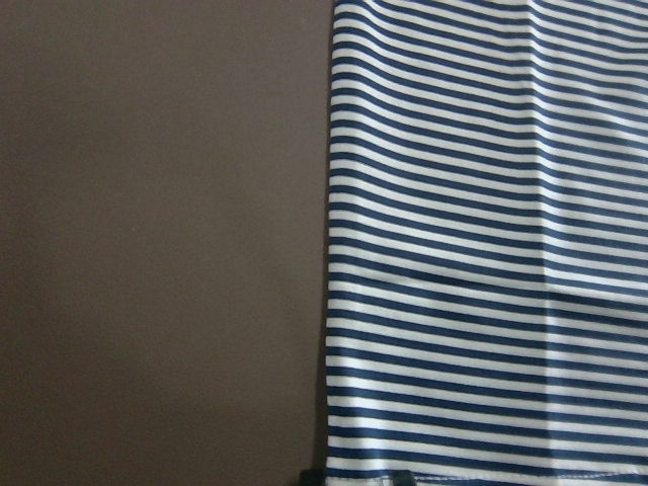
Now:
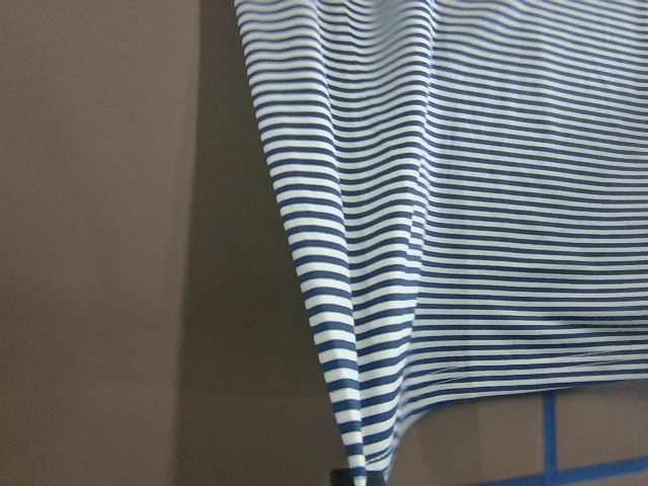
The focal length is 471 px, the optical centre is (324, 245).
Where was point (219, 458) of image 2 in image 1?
out of view
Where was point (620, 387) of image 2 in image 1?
out of view
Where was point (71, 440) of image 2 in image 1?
out of view
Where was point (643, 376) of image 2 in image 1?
out of view
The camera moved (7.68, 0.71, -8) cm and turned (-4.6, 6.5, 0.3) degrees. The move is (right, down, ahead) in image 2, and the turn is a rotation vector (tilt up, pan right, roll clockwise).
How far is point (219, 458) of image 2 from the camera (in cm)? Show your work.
Same point in image 1: out of view, so can't triangulate
Estimated depth: about 24.7 cm
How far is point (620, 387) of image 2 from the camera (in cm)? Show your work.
Same point in image 1: out of view, so can't triangulate
Estimated depth: about 29.1 cm
